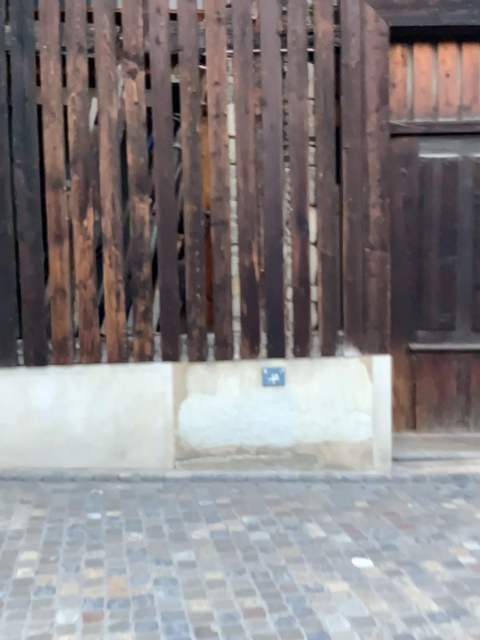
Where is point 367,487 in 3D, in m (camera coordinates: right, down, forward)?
(0.80, 1.05, 4.65)

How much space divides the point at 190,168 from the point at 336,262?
112 cm

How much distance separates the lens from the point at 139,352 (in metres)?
4.83

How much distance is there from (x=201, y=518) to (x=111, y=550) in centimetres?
62

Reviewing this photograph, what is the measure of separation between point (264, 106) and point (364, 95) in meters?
0.65

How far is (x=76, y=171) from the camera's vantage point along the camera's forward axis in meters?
4.71

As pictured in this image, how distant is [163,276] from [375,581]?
2377mm

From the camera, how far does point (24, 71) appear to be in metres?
4.66

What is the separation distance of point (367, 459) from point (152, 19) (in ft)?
10.3

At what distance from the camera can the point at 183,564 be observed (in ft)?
11.2

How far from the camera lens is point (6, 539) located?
3637mm

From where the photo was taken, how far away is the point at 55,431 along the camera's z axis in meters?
4.78

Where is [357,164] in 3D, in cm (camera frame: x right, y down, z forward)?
(76, -100, 481)

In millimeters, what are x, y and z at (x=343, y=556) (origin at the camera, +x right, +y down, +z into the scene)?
(488, 1116, 3502)

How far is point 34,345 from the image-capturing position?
4754mm

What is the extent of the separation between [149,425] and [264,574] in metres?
1.75

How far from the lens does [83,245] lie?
15.6 ft

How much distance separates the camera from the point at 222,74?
478cm
